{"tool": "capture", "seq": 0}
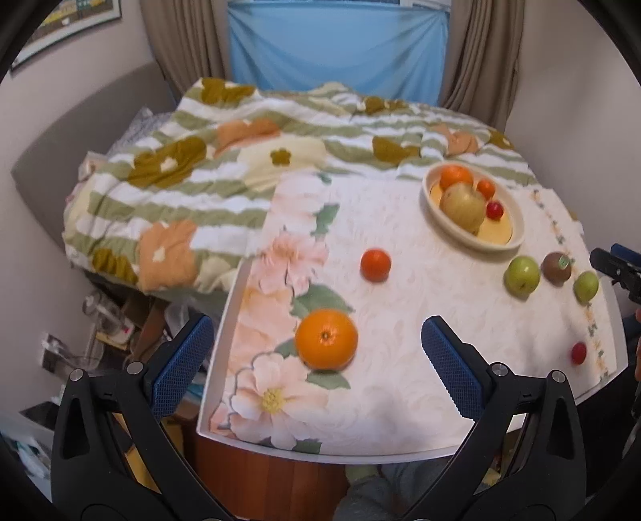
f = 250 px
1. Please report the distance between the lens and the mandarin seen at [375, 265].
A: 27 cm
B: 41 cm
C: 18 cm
A
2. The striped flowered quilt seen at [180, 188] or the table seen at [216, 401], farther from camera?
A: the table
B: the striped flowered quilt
B
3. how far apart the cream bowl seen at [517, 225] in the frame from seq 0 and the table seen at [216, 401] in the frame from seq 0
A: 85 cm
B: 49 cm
B
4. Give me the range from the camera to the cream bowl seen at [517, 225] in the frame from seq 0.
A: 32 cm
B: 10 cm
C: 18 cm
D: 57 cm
A
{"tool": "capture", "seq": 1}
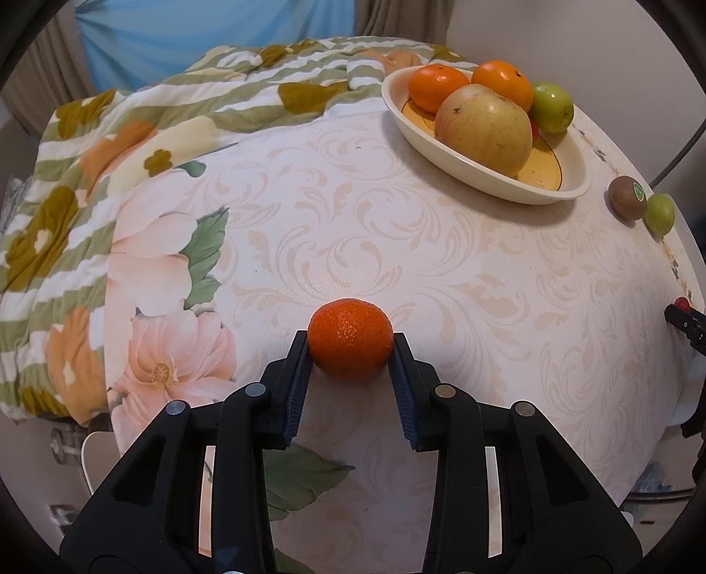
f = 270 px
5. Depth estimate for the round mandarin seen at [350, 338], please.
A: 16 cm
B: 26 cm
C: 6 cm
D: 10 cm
D
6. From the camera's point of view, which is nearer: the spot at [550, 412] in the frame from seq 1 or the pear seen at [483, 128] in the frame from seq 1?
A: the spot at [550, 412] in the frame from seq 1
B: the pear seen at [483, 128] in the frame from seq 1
A
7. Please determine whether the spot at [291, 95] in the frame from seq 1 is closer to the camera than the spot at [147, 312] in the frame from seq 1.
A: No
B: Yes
A
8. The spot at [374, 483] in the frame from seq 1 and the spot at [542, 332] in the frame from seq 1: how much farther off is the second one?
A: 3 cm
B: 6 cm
A
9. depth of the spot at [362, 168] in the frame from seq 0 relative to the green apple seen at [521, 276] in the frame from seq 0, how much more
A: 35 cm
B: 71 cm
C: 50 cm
C
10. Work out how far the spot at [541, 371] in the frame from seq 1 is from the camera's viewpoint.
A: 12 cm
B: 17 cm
A
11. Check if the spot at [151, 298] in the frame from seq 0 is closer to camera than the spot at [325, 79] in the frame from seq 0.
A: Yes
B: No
A
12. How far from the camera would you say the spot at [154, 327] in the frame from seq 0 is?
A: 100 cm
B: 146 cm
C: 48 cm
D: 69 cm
D
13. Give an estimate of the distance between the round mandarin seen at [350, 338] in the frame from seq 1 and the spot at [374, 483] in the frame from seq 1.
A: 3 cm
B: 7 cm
B
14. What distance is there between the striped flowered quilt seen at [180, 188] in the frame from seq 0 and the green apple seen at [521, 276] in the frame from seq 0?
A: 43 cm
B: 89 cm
B
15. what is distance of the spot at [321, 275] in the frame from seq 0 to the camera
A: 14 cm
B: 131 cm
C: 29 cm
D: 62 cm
C
